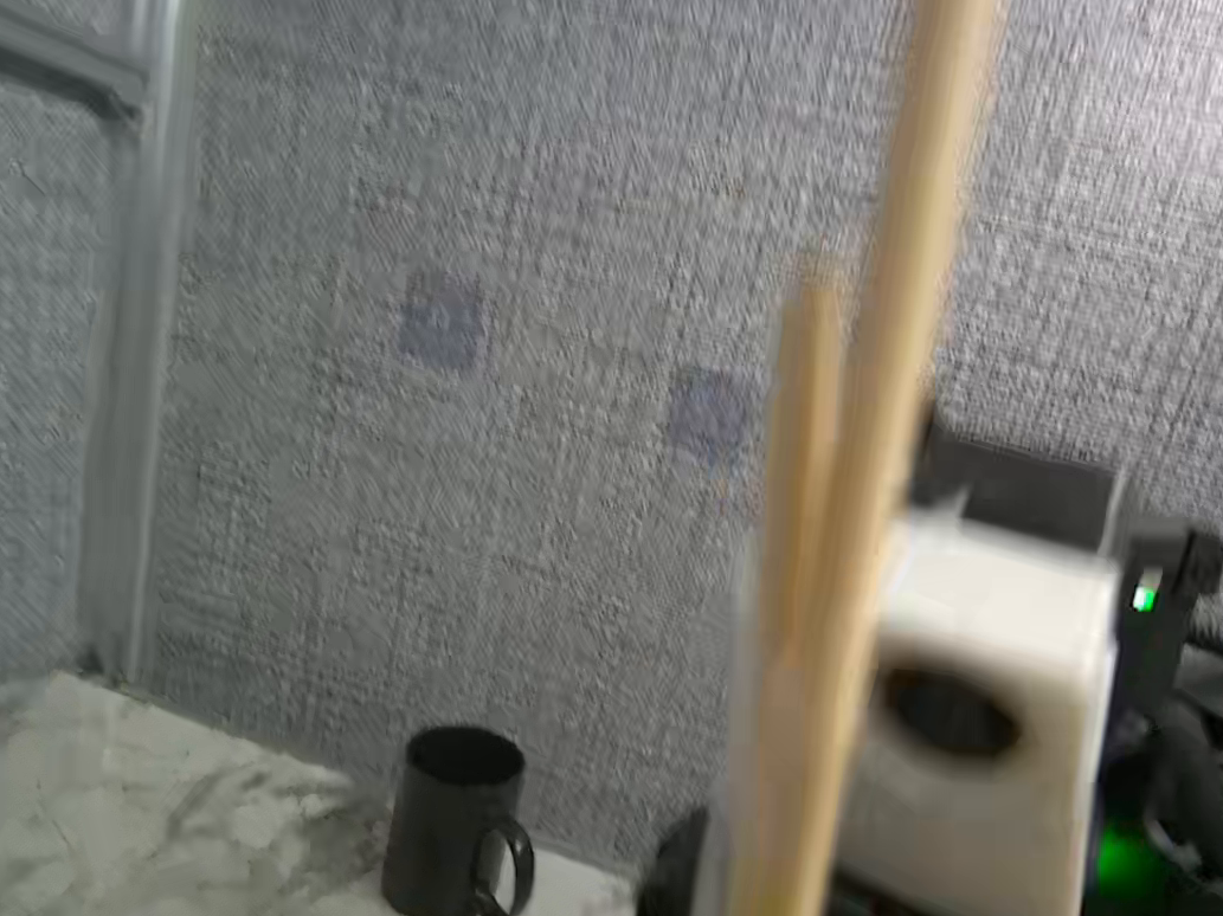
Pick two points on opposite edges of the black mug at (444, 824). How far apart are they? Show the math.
Physical size ~ 8.0 cm
Edges: (392, 824), (517, 824)
Apparent size = 517 - 392 = 125 px
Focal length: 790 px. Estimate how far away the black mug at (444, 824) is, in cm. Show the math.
Depth = focal length * physical size / apparent size = 790 * 8.0 / 125 = 50.6 cm
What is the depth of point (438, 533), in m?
0.677
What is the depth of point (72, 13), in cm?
57.6
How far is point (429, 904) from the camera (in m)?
0.506
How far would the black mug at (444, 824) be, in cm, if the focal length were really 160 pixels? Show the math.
Depth = focal length * physical size / apparent size = 160 * 8.0 / 125 = 10.2 cm
